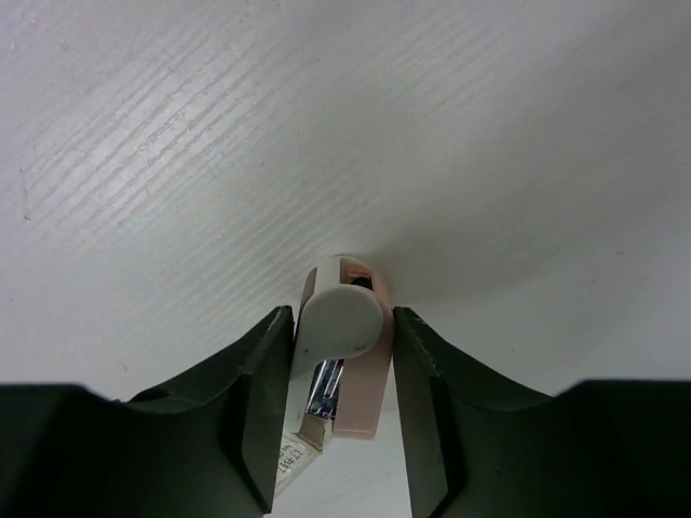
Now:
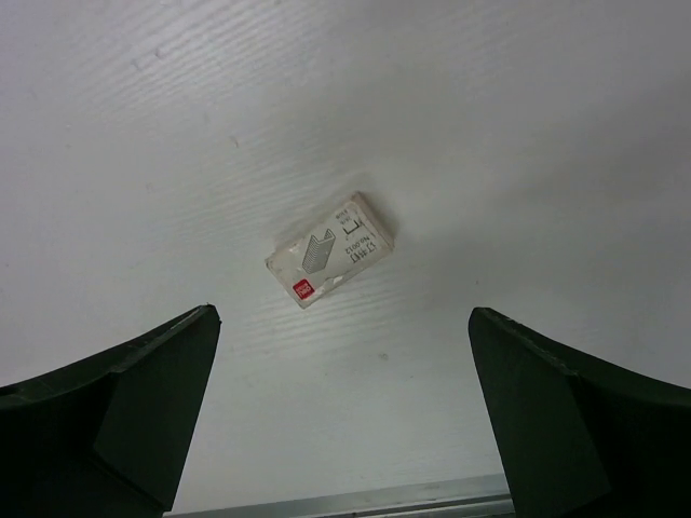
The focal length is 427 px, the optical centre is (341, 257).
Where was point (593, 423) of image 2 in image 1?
on the gripper
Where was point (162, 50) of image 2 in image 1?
[15, 294]
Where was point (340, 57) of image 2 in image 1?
[204, 262]
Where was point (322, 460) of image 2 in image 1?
out of view
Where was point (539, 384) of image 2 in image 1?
on the gripper
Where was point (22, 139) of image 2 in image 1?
out of view
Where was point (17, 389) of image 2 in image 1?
on the gripper
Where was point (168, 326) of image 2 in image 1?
on the gripper
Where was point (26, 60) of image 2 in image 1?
out of view
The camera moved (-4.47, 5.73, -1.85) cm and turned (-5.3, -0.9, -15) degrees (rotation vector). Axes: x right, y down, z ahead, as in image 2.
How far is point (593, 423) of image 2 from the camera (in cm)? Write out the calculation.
In image 1: it moves with the camera, so can't triangulate
Depth by eye: about 7.5 cm
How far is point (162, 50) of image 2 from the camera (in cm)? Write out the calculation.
In image 1: (15, 294)
Lens distortion: small
Corrected for the turn = (15, 294) rotated by (5.3, 0.9, 15) degrees = (30, 171)
Disparity in x = 30 - 162 = -132 px
Pixels from centre = 30 - 341 = -311 px
Depth = (focal length * move right - pixels from centre * move ahead) / disparity = (427 * (-4.47) - (-311) * (-1.85)) / (-132) = (-1908.69 - 575.35) / (-132) = -2484.04 / (-132) = 18.8 cm
